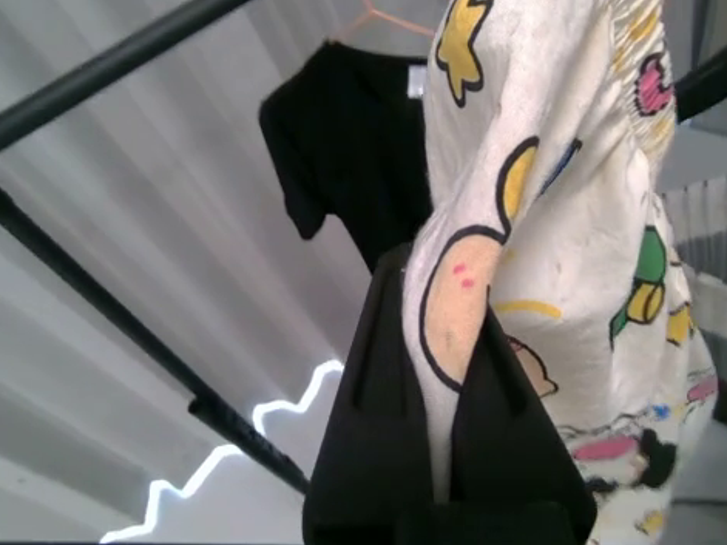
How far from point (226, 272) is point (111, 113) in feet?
1.487

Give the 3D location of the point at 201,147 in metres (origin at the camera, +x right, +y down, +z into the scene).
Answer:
(-0.348, -0.268, 1.091)

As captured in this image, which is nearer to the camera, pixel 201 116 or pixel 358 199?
pixel 358 199

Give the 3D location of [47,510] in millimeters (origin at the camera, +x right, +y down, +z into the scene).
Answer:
(-850, 640, 1358)

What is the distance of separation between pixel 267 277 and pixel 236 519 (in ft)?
2.173

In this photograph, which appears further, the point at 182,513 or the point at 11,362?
the point at 182,513

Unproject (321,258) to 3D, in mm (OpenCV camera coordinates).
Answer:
(-113, -37, 1392)

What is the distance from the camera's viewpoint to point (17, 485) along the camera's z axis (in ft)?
4.194

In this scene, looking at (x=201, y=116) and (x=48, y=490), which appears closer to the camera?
(x=201, y=116)

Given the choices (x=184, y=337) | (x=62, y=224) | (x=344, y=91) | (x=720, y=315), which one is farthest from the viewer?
(x=184, y=337)

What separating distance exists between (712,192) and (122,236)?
1234 mm

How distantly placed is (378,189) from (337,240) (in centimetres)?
70.1

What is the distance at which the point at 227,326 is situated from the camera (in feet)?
4.459

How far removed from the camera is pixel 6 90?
0.881 metres

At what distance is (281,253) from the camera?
1323 mm

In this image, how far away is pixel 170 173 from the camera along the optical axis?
1094 millimetres

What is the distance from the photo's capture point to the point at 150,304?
1.229 m

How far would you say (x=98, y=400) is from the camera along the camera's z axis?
127.6 centimetres

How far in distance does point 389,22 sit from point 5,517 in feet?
5.124

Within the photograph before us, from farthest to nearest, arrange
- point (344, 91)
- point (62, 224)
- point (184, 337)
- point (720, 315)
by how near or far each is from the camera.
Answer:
point (184, 337) > point (62, 224) > point (720, 315) > point (344, 91)

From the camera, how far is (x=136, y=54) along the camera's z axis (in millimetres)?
468

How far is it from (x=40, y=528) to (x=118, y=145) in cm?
108.6

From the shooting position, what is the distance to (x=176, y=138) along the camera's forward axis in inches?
41.65
